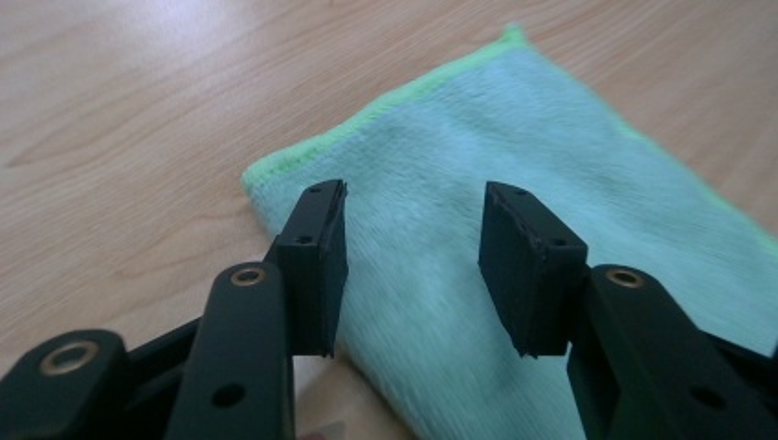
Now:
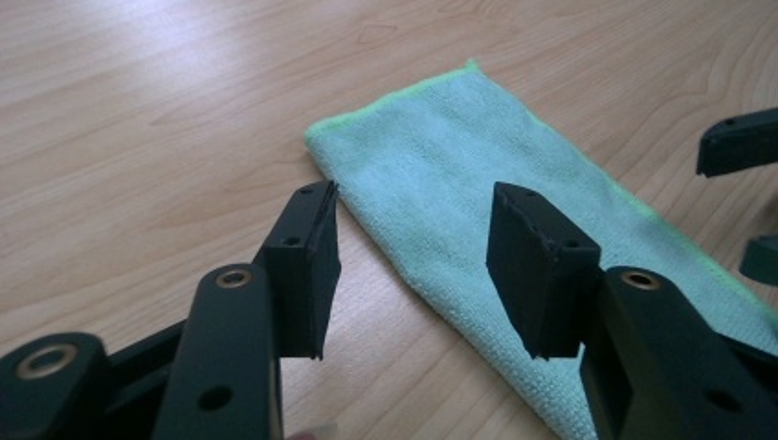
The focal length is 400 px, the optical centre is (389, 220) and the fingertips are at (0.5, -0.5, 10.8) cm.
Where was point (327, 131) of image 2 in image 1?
[278, 173]
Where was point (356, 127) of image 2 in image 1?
[327, 162]
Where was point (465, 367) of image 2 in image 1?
out of view
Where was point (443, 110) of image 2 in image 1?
[470, 119]
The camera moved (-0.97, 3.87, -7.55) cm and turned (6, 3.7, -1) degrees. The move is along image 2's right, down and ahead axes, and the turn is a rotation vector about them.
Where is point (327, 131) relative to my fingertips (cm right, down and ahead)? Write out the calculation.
In image 1: (278, 173)
Lens distortion: small
Without the rotation = (278, 173) rotated by (-6, -3.7, 1) degrees = (251, 212)
Shift in y = 212 − 131 = 81 px
Pixels from centre = 212 − 220 = -8 px
Depth = (focal length × move down − pixels from centre × move ahead) ÷ shift = (400 × 3.87 − (-8) × (-7.55)) ÷ 81 = (1548 − 60.4) ÷ 81 = 1487.6 ÷ 81 = 18.4 cm
Right of the camera = (x − centre x) × depth ÷ focal length = (327 − 389) × 18.4 ÷ 400 = -2.9 cm
Down from the camera = (y − centre y) × depth ÷ focal length = (131 − 220) × 18.4 ÷ 400 = -4.1 cm
Offset = (right, down, depth) − fingertips = (-2.9, -4.1, 18.4) − (0.5, -0.5, 10.8) = (-3.4, -3.6, 7.6) cm
Would the fingertips close on that exact spot? no
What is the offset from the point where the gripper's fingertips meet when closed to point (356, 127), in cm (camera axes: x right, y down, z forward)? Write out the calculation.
In image 1: (327, 162)
Lens distortion: small
Without the rotation = (327, 162) rotated by (-6, -3.7, 1) degrees = (302, 203)
Shift in y = 203 − 127 = 76 px
Pixels from centre = 203 − 220 = -17 px
Depth = (focal length × move down − pixels from centre × move ahead) ÷ shift = (400 × 3.87 − (-17) × (-7.55)) ÷ 76 = (1548 − 128.35) ÷ 76 = 1419.65 ÷ 76 = 18.7 cm
Right of the camera = (x − centre x) × depth ÷ focal length = (356 − 389) × 18.7 ÷ 400 = -1.5 cm
Down from the camera = (y − centre y) × depth ÷ focal length = (127 − 220) × 18.7 ÷ 400 = -4.3 cm
Offset = (right, down, depth) − fingertips = (-1.5, -4.3, 18.7) − (0.5, -0.5, 10.8) = (-2.0, -3.8, 7.9) cm
Would the fingertips close on that exact spot? no
